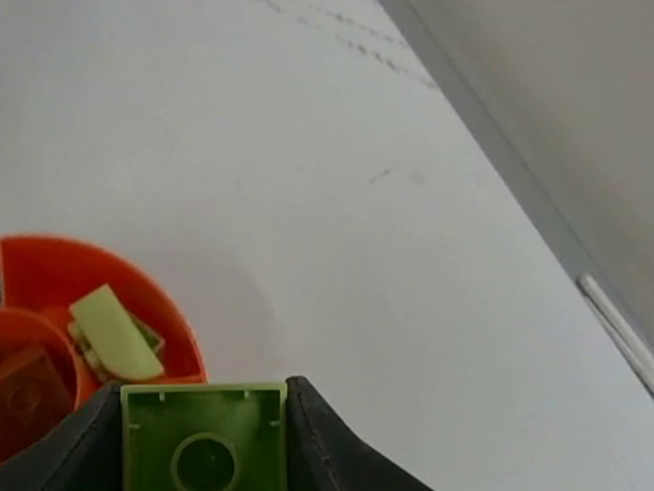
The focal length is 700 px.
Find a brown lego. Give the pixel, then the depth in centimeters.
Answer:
[18, 396], 24.9 centimeters

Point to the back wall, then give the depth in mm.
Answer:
[587,52], 385 mm

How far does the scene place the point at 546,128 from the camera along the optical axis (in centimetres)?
43.2

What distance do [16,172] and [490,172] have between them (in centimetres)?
28.3

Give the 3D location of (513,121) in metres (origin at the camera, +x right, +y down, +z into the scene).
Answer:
(0.113, -0.076, 0.458)

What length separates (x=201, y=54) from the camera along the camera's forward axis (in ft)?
1.50

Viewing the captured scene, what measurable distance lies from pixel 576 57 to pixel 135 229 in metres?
0.25

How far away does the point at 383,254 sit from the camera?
0.41m

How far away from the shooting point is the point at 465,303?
0.40 metres

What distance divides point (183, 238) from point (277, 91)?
12.1 centimetres

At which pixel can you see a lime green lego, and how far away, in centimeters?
(204, 468), 12.1 centimeters

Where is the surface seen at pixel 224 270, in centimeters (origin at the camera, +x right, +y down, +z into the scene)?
(-5.7, 1.4, 38.6)

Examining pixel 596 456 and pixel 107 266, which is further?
pixel 596 456

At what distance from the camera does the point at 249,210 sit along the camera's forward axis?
40.7 centimetres

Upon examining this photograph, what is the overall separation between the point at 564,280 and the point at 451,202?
3.03 inches

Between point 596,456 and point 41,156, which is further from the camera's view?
point 41,156

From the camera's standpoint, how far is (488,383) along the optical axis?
37.7cm

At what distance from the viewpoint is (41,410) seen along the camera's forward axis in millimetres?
255

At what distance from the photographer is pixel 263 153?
1.403ft

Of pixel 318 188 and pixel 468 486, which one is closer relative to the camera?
pixel 468 486
